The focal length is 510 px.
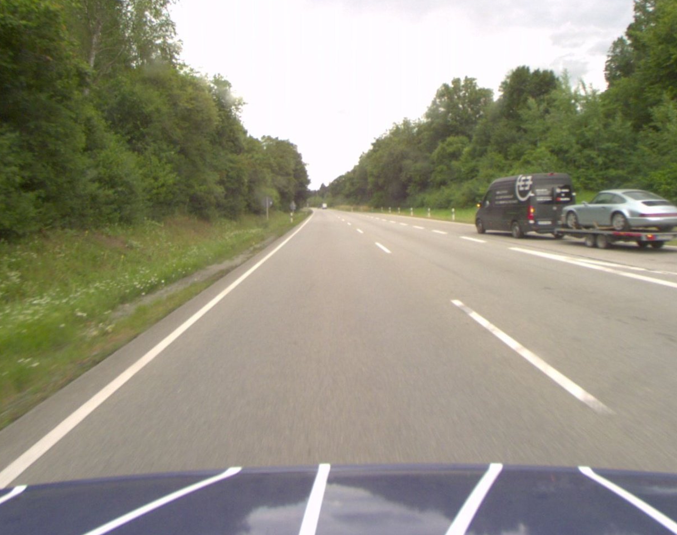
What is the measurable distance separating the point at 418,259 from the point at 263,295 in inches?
240

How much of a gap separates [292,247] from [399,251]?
487cm

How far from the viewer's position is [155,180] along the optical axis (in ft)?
68.1

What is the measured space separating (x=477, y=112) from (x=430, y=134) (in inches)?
297

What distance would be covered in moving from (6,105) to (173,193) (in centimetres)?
1106

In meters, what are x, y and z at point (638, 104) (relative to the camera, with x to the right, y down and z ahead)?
(23.83, -13.02, 39.79)

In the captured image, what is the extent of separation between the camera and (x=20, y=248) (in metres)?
11.6

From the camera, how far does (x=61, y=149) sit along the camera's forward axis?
41.2ft

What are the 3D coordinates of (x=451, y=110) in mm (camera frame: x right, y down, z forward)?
(17208, -24234, 76070)

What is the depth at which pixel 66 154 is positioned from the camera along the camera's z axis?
12.7 metres

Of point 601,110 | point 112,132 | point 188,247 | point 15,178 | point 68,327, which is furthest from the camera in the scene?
point 601,110

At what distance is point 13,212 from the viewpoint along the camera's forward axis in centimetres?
1121

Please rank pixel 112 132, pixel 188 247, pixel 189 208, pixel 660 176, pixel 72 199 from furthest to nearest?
pixel 660 176 → pixel 189 208 → pixel 112 132 → pixel 188 247 → pixel 72 199

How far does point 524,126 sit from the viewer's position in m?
55.9

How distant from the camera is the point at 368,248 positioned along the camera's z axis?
61.0ft

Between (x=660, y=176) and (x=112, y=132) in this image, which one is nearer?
(x=112, y=132)

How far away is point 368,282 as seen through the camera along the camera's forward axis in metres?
10.8

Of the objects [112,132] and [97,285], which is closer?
[97,285]

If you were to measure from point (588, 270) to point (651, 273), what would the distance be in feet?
3.93

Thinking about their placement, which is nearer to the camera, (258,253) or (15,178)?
(15,178)

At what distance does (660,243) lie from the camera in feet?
44.0

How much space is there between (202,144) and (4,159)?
19.5m

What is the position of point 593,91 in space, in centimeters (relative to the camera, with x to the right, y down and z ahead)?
(1966, -1370, 3842)
